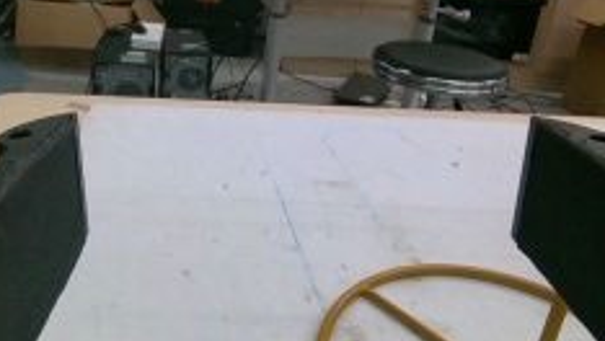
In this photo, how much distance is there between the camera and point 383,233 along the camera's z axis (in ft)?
1.08

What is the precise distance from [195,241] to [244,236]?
0.03m

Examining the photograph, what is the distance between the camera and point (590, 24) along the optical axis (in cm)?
256.6

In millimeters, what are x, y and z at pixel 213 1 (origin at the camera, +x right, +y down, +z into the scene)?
(-465, -880, 2827)

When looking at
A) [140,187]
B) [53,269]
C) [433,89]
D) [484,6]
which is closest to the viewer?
[53,269]

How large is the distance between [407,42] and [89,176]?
126.4 centimetres

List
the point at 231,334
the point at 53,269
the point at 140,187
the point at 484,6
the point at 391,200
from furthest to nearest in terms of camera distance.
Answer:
1. the point at 484,6
2. the point at 391,200
3. the point at 140,187
4. the point at 231,334
5. the point at 53,269

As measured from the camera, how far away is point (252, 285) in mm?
272

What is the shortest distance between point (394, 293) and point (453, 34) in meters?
2.86

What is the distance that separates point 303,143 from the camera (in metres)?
0.43

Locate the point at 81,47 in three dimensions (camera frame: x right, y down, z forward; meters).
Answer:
(-0.990, -0.547, 2.393)

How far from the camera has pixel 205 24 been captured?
2.89 m

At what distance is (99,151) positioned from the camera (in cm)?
37.4

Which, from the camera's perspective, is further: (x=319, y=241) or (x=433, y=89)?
(x=433, y=89)

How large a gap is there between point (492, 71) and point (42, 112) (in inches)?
43.87

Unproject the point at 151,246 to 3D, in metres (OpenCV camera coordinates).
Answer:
(-0.078, 0.039, 0.288)

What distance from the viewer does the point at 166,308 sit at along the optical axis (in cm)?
24.9

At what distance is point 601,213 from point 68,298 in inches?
8.70

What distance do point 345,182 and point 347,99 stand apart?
2.07 metres

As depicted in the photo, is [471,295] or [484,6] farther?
[484,6]

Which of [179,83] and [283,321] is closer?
[283,321]

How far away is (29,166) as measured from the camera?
0.241ft

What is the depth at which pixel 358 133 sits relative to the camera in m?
0.46
